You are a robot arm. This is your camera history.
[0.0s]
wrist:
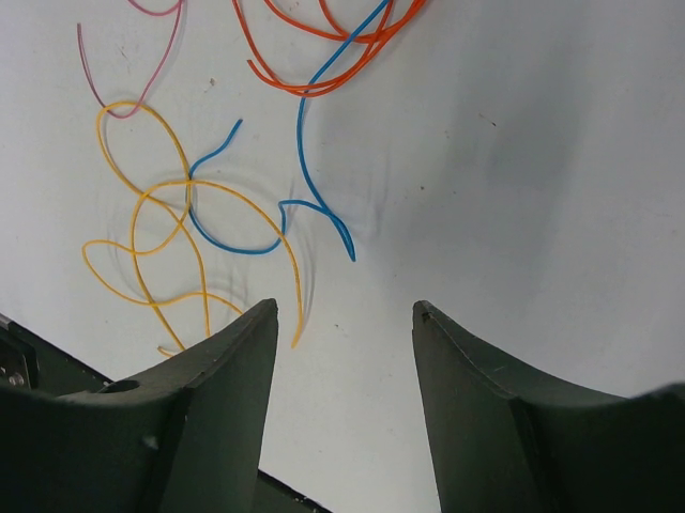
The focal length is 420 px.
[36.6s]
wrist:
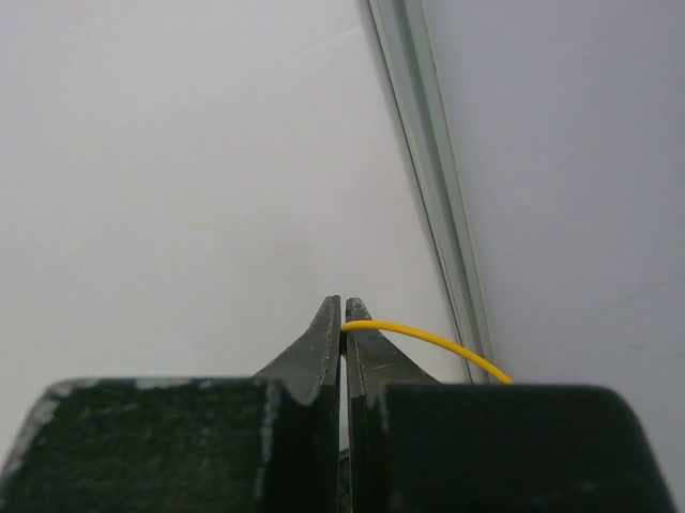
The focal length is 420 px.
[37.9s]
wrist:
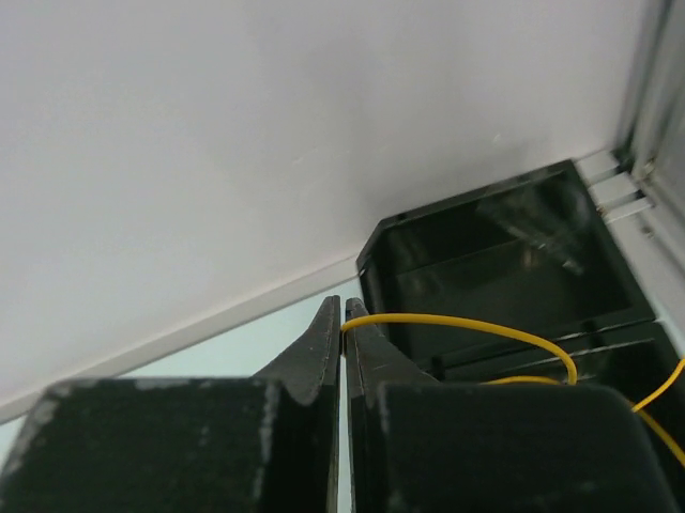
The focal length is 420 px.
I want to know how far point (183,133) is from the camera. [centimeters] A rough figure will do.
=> roughly 26cm
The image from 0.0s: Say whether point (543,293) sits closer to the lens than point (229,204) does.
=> yes
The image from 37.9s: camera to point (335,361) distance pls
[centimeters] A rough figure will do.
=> roughly 9cm
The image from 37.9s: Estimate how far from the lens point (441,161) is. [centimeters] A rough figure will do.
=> roughly 34cm
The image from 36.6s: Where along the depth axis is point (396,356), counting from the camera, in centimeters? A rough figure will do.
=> roughly 9cm
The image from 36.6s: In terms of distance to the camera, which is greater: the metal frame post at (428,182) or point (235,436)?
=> the metal frame post at (428,182)
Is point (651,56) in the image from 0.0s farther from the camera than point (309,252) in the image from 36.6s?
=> no
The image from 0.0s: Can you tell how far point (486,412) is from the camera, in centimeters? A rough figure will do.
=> roughly 7cm
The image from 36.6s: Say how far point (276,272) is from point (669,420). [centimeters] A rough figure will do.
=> roughly 29cm
